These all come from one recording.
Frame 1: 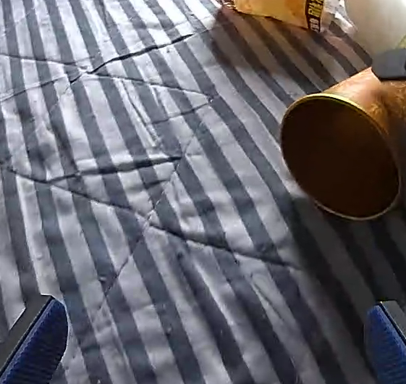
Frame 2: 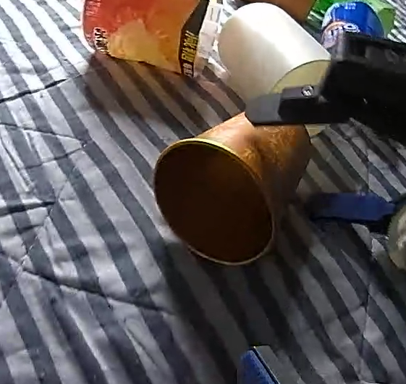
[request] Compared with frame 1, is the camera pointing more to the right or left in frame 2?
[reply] right
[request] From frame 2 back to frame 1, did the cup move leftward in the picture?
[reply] no
